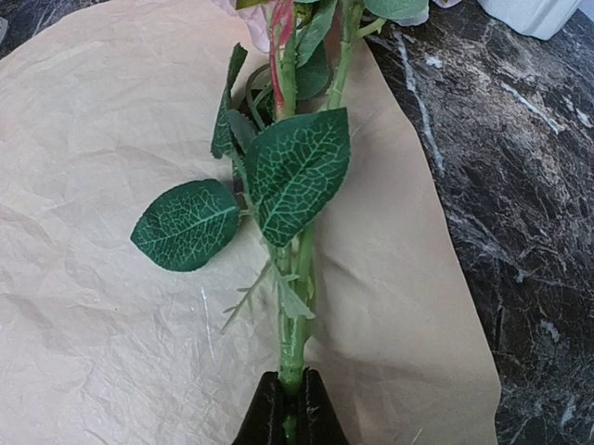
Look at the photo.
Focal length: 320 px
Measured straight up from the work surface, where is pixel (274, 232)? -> 0.023 metres
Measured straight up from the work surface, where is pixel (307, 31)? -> 0.030 metres
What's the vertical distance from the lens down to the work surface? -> 0.108 metres
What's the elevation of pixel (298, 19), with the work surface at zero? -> 0.030 metres
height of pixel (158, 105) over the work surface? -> 0.000 metres
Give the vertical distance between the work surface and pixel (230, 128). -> 0.022 metres
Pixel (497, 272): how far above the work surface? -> 0.000 metres
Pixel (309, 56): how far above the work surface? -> 0.026 metres
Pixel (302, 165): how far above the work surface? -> 0.035 metres
